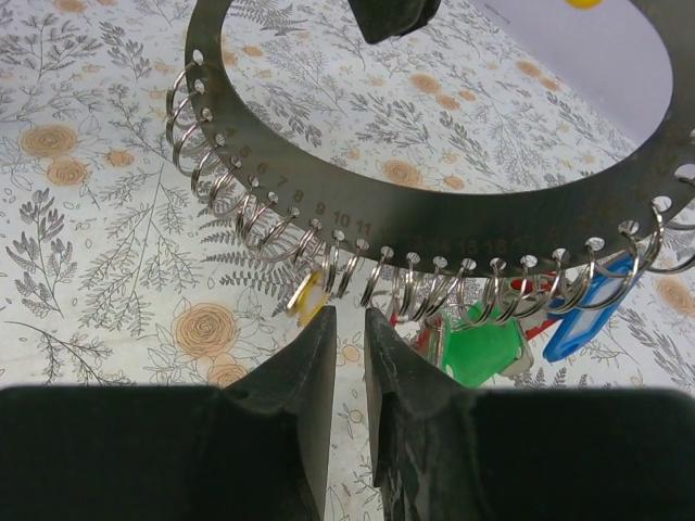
The range from the camera to point x=96, y=118 is 366 millimeters.
The range from the camera to point x=340, y=32 is 555 millimeters.
The range from the camera to point x=76, y=177 is 326 millimeters.
The range from the camera to point x=288, y=446 is 52 millimeters.
The range from the camera to point x=254, y=109 is 422 millimeters.
